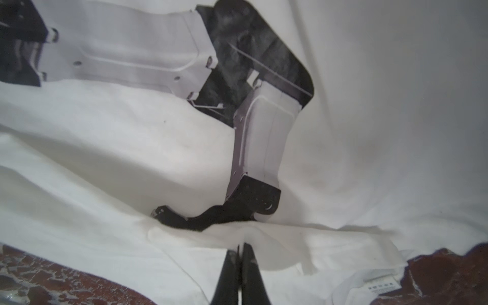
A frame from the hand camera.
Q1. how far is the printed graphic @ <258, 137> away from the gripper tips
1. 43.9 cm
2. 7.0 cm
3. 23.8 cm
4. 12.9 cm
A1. 2. 7.0 cm

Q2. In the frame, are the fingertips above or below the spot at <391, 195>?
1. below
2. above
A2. 1. below

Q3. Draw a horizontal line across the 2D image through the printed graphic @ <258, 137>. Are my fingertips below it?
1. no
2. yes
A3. 2. yes

